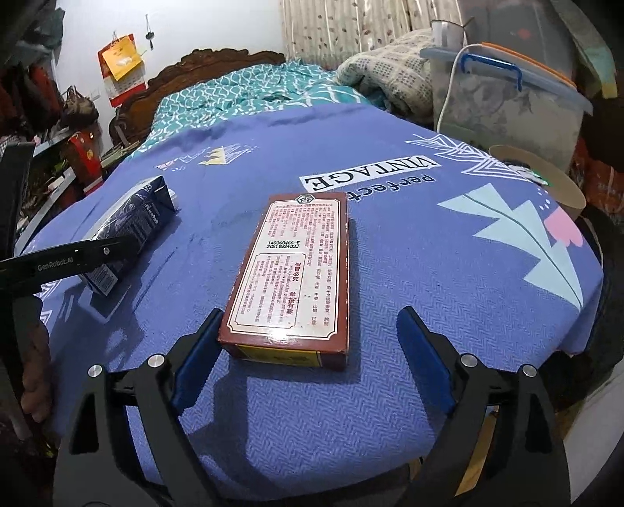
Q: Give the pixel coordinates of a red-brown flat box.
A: 292,273
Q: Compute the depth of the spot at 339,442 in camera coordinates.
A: The depth is 78 mm.
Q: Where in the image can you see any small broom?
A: This photo doesn't show any small broom.
